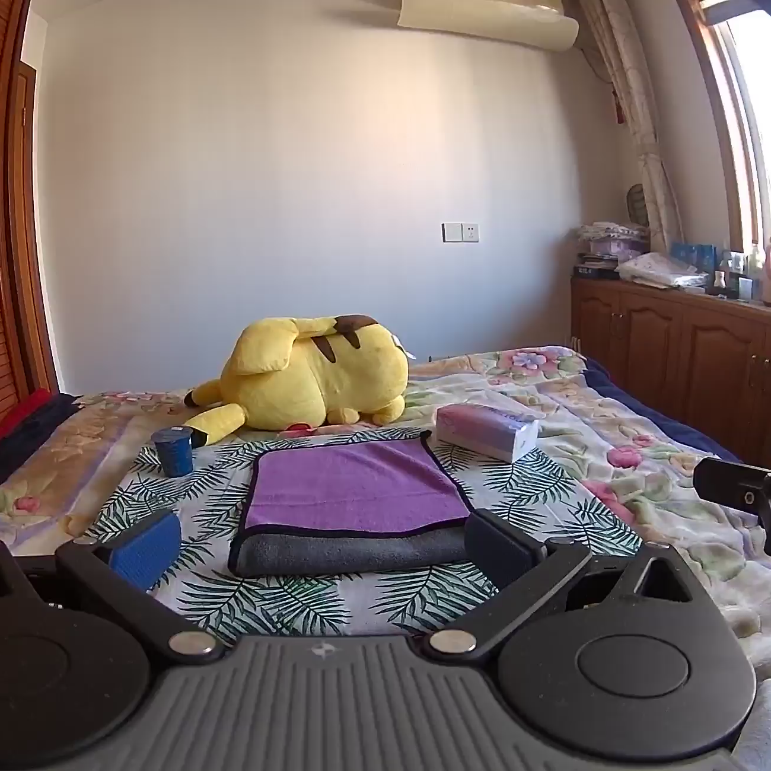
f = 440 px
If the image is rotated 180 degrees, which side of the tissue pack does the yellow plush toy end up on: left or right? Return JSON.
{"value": "right"}

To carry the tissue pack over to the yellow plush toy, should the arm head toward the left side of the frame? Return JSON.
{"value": "yes"}

